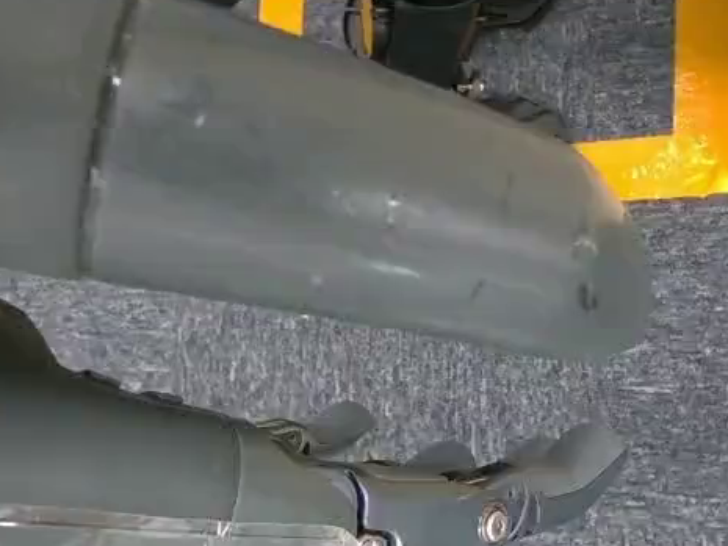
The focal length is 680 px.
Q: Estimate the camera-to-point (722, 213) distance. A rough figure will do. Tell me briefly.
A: Point (722, 213) has a depth from the camera of 24 in.
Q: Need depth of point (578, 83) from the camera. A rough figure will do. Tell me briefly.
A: The camera is separated from point (578, 83) by 27 in.
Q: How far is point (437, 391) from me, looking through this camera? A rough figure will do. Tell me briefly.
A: From where the picture was taken, point (437, 391) is about 28 in away.
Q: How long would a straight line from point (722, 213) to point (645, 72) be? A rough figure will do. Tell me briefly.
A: A string stretched from point (722, 213) to point (645, 72) would measure 6 in.
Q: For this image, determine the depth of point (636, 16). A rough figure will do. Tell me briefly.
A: Point (636, 16) lies at roughly 26 in from the camera.
